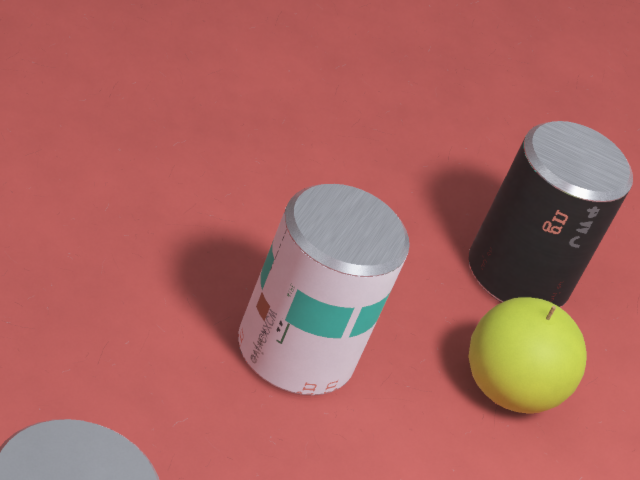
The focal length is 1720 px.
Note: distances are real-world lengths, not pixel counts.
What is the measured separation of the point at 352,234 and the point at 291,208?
0.037m

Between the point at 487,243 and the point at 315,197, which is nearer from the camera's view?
the point at 315,197

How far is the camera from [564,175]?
1.068 m

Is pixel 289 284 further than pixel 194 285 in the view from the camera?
No

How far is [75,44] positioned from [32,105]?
3.12 inches

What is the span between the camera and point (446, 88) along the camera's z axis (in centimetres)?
129.3

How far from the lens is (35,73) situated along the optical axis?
1.163m

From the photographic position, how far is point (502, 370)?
1.026 m

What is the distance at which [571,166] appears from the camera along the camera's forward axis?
1077 millimetres

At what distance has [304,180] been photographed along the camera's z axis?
116.6cm

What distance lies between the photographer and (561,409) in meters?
1.079

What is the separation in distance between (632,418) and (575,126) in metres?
0.190

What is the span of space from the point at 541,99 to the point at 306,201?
39.6cm

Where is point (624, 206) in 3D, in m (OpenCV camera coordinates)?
(0.222, -0.024, 1.253)

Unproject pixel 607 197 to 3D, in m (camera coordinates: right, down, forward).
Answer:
(0.179, -0.026, 1.069)

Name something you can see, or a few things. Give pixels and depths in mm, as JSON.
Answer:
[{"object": "can", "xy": [550, 213], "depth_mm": 1076}]

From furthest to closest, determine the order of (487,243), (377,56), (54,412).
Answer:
(377,56)
(487,243)
(54,412)

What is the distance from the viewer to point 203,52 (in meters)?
1.236
